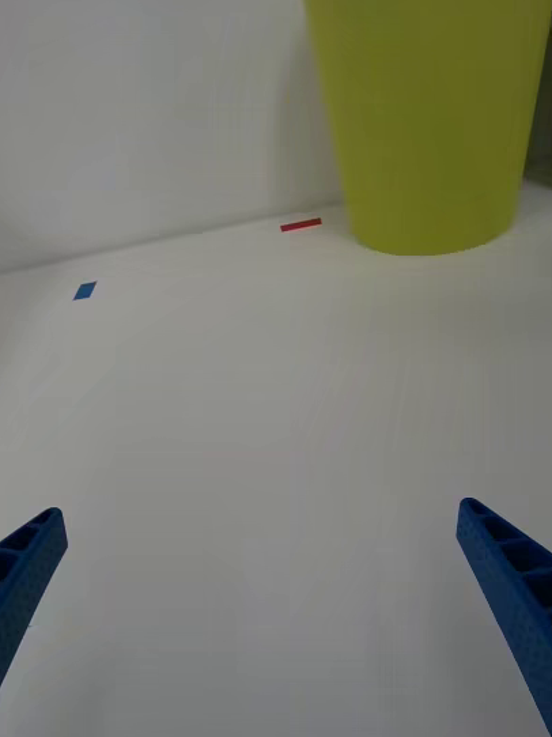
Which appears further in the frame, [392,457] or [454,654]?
[392,457]

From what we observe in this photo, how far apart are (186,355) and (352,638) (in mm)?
260

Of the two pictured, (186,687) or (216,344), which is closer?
(186,687)

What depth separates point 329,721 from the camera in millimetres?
199

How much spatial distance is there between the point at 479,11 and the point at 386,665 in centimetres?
40.1

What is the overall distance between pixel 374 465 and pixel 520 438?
8.0 cm

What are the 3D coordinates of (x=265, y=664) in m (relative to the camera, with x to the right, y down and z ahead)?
(-0.004, 0.122, 0.220)

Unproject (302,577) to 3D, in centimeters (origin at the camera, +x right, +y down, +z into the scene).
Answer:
(1.2, 9.7, 24.9)

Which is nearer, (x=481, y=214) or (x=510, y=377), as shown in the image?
(x=510, y=377)

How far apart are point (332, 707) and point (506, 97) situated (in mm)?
422

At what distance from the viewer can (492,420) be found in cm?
30.5

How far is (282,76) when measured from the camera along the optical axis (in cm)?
53.9

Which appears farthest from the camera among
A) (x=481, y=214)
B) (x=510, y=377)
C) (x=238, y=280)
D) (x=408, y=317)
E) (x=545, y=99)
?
(x=545, y=99)

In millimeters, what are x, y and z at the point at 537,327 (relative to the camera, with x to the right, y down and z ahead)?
(179, -28, 368)

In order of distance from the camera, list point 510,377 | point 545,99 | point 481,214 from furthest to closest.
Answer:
point 545,99, point 481,214, point 510,377

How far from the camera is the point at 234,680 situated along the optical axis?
0.711ft

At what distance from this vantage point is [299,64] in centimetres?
53.2

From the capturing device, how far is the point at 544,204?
1.720 ft

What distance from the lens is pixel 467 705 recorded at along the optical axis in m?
0.195

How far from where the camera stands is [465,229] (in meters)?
0.469

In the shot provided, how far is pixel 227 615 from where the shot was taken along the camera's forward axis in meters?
0.241

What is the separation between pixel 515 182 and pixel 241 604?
0.424 m

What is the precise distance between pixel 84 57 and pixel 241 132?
17.0 cm
